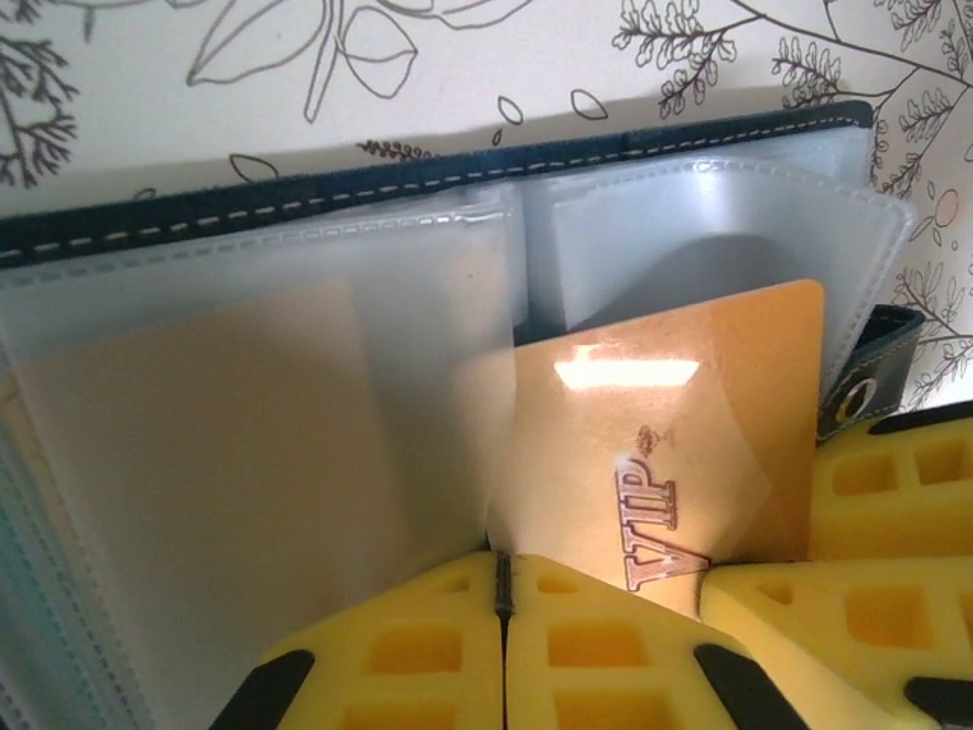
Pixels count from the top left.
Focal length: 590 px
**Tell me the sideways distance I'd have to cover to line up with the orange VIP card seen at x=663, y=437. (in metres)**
Right 0.024 metres

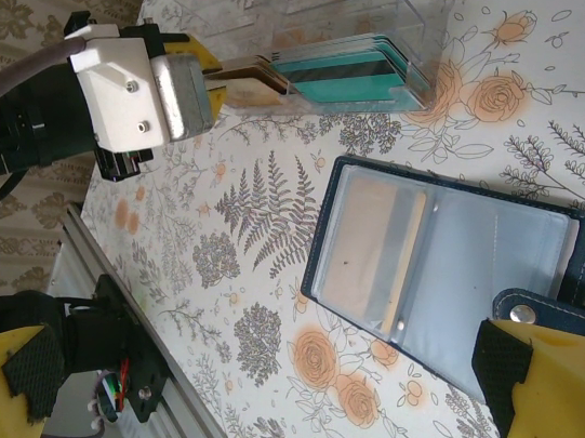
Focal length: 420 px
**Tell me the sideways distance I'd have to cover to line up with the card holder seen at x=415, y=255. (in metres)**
Right 0.087 metres

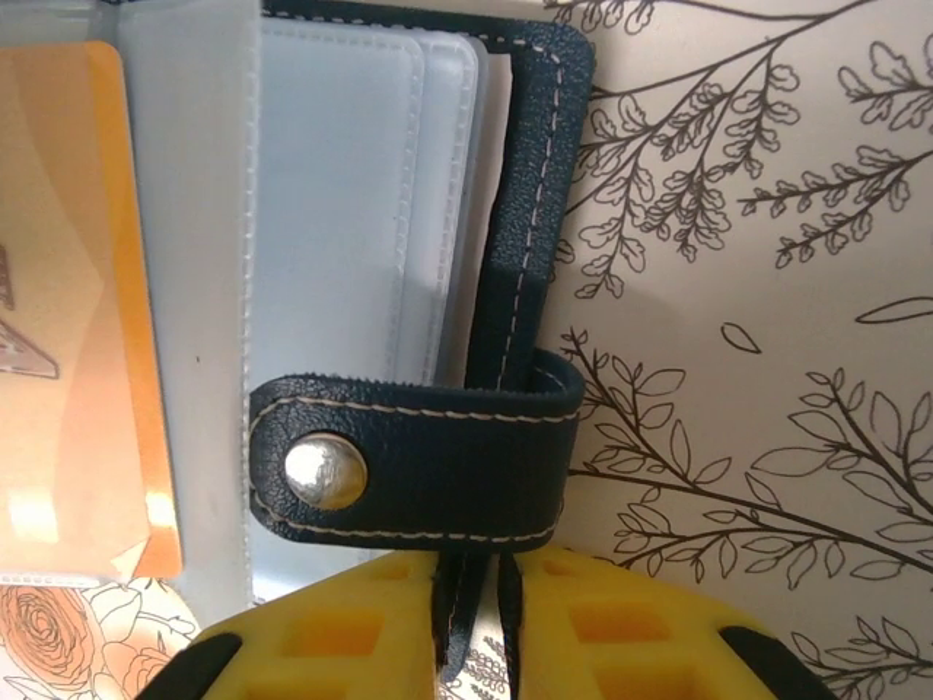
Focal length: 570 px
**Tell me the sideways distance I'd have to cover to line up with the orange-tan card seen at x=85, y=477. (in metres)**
Left 0.066 metres

